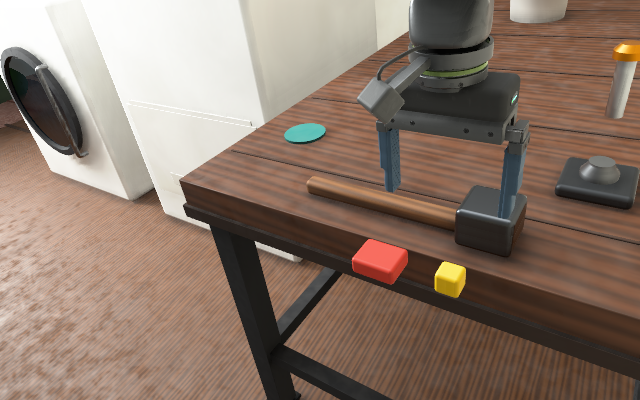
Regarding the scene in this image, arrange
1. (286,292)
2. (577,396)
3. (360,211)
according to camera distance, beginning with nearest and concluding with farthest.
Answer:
(360,211) < (577,396) < (286,292)

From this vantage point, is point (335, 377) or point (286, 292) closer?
point (335, 377)

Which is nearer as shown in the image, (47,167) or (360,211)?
(360,211)

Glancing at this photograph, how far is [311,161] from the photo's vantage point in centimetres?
87.1

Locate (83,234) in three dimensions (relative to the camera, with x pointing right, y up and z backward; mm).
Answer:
(-1150, -168, -2188)

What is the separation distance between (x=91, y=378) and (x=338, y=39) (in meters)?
1.445

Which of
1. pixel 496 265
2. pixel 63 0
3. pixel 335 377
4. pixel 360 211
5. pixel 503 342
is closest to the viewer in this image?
pixel 496 265

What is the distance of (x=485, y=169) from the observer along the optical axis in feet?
2.519

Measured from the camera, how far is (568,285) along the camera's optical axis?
21.06 inches

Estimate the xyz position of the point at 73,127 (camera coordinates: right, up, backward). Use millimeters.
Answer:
(-1197, 352, -2185)

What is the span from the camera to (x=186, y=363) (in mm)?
1472

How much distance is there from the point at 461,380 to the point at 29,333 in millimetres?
1540

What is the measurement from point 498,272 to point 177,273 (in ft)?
5.042

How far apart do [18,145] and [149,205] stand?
1668 millimetres

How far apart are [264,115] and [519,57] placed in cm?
75.9

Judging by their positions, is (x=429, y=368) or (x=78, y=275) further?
(x=78, y=275)

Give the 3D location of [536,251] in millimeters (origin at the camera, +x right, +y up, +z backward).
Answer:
(283, -67, -589)

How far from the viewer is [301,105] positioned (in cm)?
111.7

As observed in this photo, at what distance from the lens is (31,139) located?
3341mm

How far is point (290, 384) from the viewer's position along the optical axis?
4.168ft

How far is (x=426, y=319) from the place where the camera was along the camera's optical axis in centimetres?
149.5

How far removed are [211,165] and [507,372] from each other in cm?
102.6

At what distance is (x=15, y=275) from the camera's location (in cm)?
198.6
